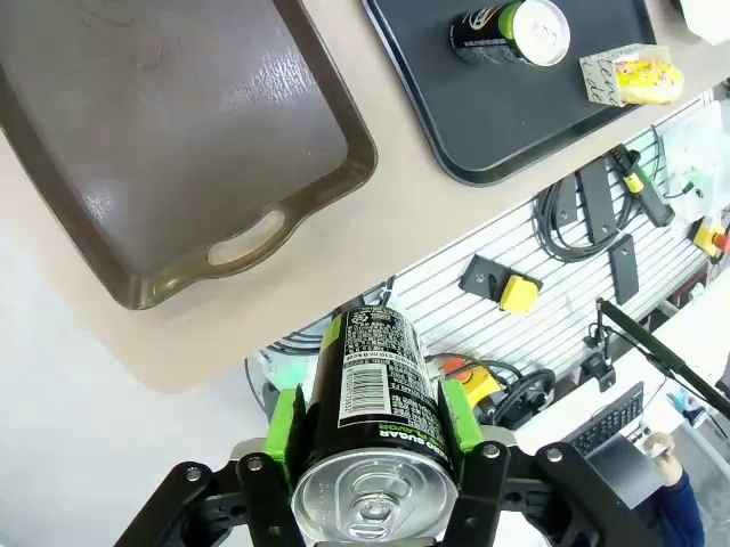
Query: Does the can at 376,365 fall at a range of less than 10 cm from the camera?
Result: no
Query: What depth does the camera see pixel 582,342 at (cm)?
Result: 79.1 cm
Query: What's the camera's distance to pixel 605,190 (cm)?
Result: 61.6 cm
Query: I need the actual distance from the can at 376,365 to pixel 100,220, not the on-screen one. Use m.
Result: 0.331 m
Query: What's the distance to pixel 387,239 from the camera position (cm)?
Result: 41.6 cm
